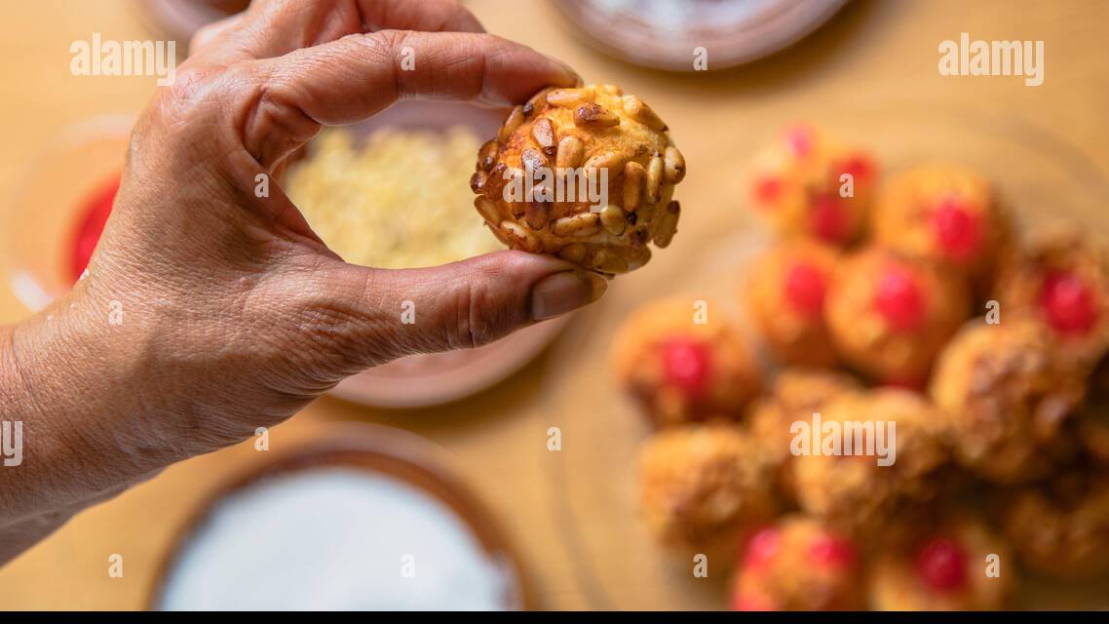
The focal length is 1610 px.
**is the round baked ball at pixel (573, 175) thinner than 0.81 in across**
nope

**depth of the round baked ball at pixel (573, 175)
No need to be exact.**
I'd say 14 in.

